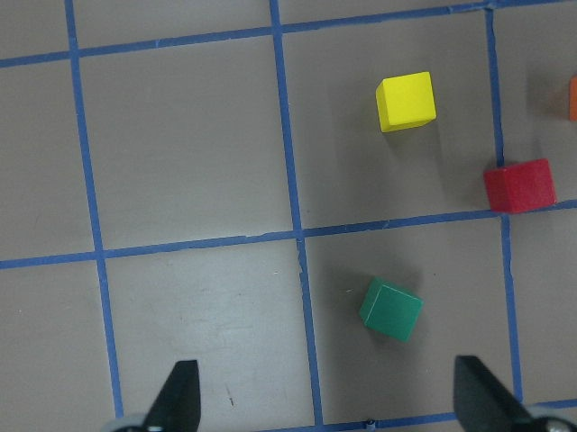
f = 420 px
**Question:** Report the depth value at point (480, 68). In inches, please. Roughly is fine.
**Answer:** Approximately 19 inches

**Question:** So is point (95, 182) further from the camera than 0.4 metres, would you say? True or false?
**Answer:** True

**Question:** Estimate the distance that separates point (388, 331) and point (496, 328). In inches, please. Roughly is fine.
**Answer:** Approximately 6 inches

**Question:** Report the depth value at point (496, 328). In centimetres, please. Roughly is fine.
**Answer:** Approximately 49 centimetres

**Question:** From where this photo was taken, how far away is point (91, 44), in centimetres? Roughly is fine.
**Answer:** Approximately 49 centimetres

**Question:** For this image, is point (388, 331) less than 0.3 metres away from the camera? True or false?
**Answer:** False

